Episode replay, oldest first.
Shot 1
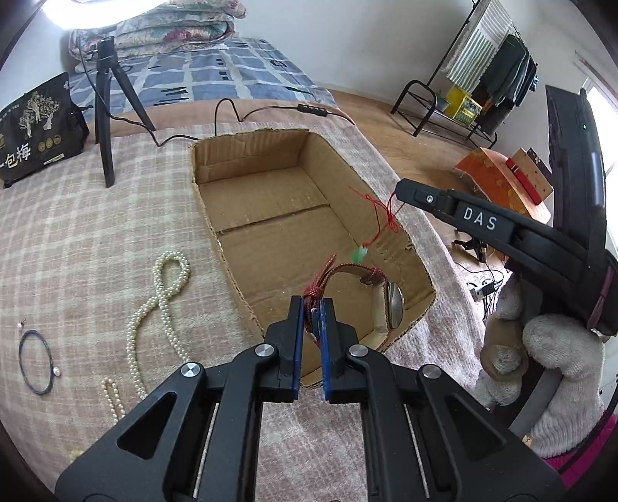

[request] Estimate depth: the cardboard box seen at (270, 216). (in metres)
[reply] 0.27
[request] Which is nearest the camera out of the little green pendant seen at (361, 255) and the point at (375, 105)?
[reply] little green pendant seen at (361, 255)
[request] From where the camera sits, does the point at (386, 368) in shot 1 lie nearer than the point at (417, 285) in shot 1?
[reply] yes
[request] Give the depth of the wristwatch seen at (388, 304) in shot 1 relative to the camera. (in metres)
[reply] 0.13
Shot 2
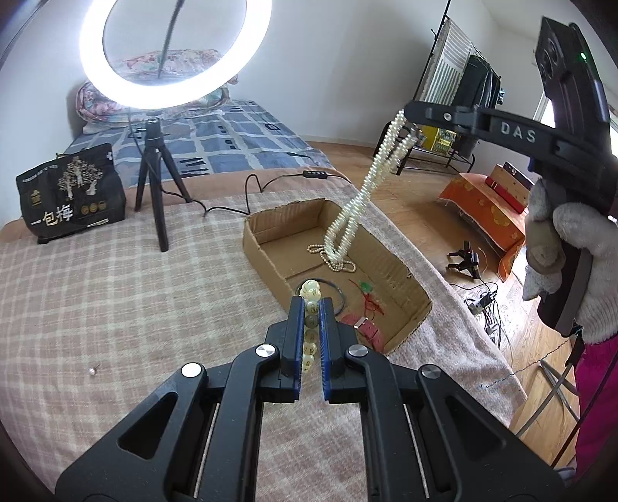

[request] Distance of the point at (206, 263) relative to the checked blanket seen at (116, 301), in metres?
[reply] 0.15
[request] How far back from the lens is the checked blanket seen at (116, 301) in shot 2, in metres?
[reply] 0.24
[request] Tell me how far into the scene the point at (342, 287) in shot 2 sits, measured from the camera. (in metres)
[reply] 0.36
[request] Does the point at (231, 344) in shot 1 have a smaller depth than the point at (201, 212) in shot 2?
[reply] yes
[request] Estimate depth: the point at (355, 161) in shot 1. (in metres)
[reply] 0.40
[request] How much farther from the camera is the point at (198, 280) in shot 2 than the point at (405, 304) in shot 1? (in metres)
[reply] 0.06
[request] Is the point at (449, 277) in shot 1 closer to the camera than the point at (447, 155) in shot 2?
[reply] yes
